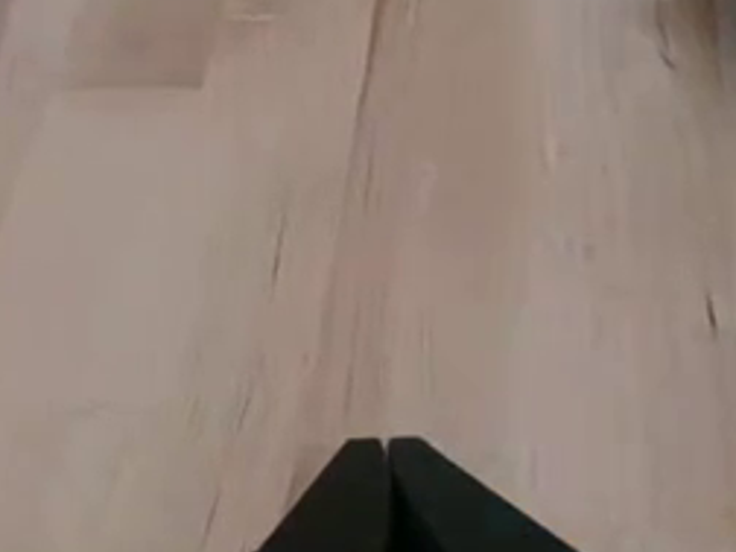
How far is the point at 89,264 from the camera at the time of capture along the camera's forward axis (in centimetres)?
24.0

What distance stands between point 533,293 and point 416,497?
13.9 centimetres

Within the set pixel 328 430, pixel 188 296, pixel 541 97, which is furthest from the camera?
pixel 541 97

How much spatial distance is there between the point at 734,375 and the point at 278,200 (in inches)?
4.54

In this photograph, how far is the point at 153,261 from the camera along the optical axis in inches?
9.36

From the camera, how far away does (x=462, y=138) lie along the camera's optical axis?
0.248 metres

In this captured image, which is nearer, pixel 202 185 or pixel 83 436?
pixel 83 436

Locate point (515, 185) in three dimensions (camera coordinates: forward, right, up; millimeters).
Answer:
(238, 36, 22)

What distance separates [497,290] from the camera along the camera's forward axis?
0.223m

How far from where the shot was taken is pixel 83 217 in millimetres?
248

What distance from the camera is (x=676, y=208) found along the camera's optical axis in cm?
22.9

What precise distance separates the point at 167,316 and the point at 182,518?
52 mm

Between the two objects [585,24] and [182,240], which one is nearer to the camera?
[182,240]

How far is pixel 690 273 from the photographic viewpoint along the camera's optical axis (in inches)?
8.65

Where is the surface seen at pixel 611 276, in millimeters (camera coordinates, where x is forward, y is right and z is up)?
(221, 55, 0)

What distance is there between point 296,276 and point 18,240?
0.077 metres

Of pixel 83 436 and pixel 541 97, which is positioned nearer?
pixel 83 436

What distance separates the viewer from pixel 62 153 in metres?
0.261

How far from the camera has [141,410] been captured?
0.215 meters

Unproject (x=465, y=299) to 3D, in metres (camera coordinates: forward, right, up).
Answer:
(0.222, 0.022, -0.006)

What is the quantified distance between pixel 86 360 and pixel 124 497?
38 millimetres

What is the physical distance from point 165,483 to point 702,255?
13.2 centimetres

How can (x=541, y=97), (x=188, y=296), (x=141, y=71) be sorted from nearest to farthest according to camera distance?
(x=188, y=296), (x=541, y=97), (x=141, y=71)
